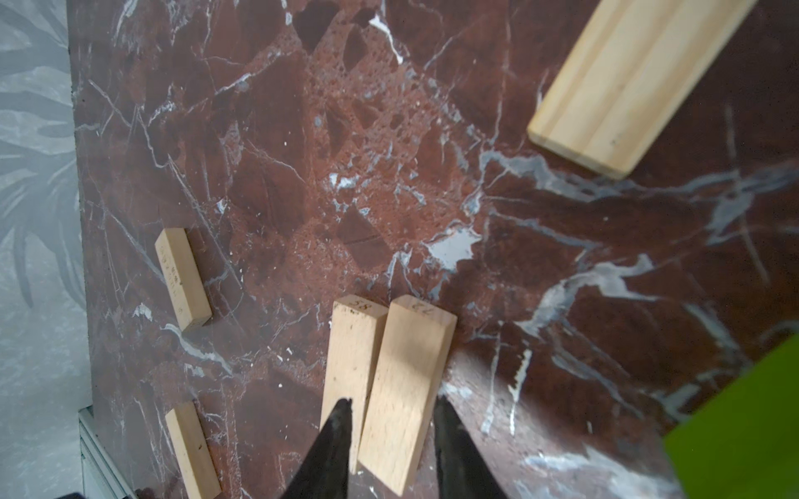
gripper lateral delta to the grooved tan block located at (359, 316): Left 0.012 metres
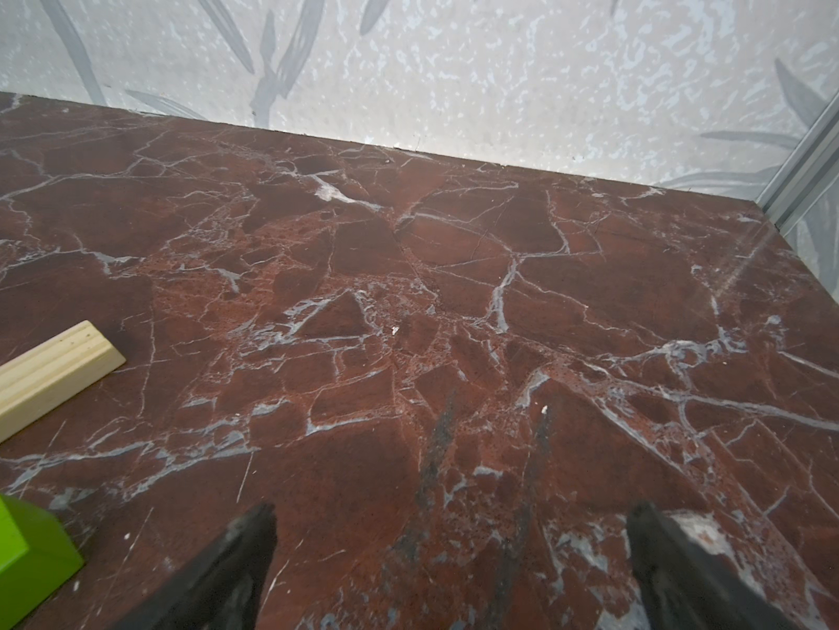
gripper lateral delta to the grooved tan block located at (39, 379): Left 0.199 metres
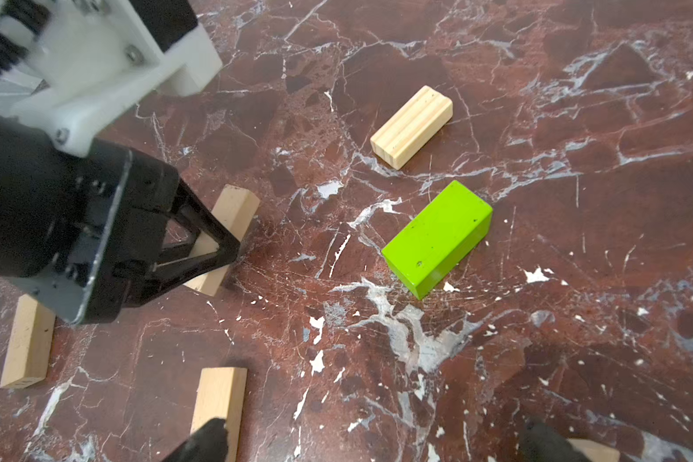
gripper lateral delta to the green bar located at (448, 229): Right 0.046 metres
